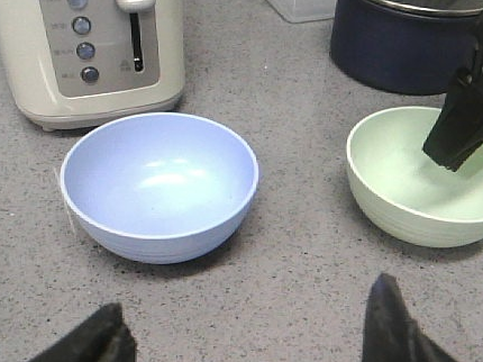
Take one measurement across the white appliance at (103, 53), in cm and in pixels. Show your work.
Real size ≈ 14.4 cm
Endpoints: (1, 53), (183, 53)
Size in the image = 183 − 1 = 182 px
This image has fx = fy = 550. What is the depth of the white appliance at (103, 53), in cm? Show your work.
Distance = focal length × real size ÷ size in the image = 550 × 14.4 ÷ 182 = 43.5 cm
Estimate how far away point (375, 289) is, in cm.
12.3
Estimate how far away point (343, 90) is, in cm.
56.9
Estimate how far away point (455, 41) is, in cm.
52.7
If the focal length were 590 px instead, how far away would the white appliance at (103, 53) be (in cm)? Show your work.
Distance = focal length × real size ÷ size in the image = 590 × 14.4 ÷ 182 = 46.7 cm
